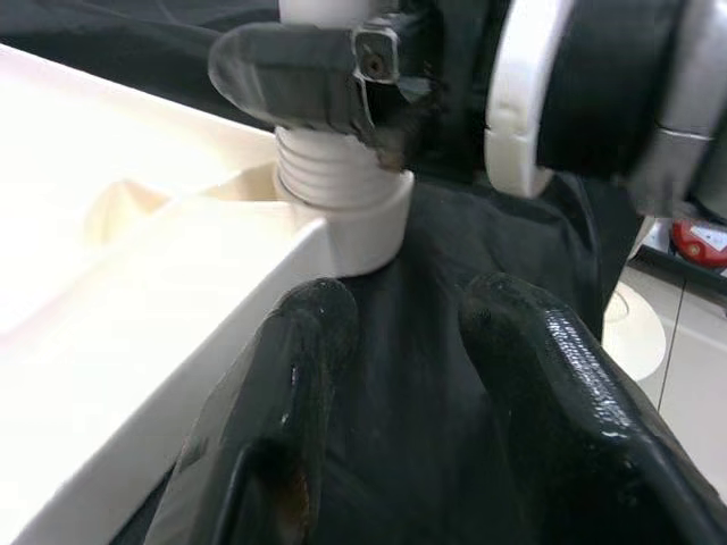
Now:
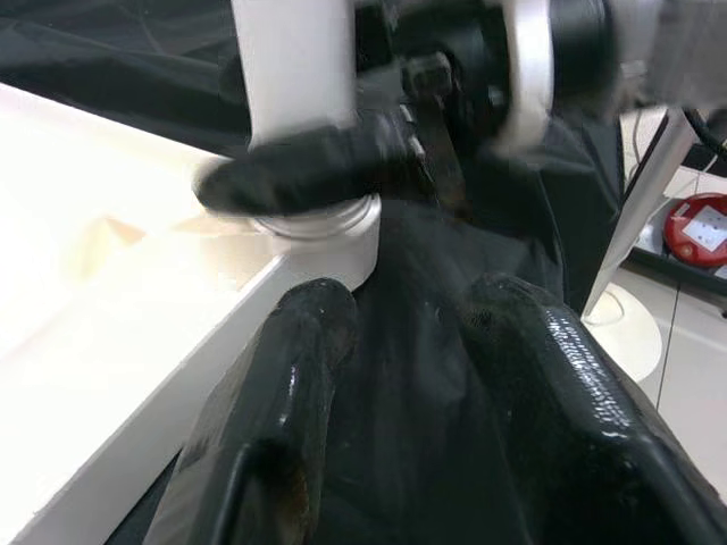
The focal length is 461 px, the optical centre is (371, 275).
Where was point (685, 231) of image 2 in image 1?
[693, 230]
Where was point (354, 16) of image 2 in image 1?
out of view
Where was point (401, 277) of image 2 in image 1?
[429, 259]
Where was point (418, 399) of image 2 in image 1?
[451, 385]
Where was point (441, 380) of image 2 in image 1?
[474, 367]
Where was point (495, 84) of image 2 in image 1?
moved
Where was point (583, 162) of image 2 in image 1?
hidden
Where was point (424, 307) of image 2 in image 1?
[454, 290]
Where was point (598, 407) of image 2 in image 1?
on the gripper
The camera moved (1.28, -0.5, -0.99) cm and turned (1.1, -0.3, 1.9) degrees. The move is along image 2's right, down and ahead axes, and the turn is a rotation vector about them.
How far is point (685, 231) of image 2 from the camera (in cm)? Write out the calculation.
In image 1: (693, 230)
Lens distortion: small
Corrected for the turn = (693, 230) rotated by (-1.1, 0.3, -1.9) degrees = (694, 228)
Disparity in x = 694 - 685 = 9 px, too small to triangulate
Depth ≈ 92.1 cm
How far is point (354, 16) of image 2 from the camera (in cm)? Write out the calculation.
In image 1: out of view, so can't triangulate
Depth ≈ 14.7 cm
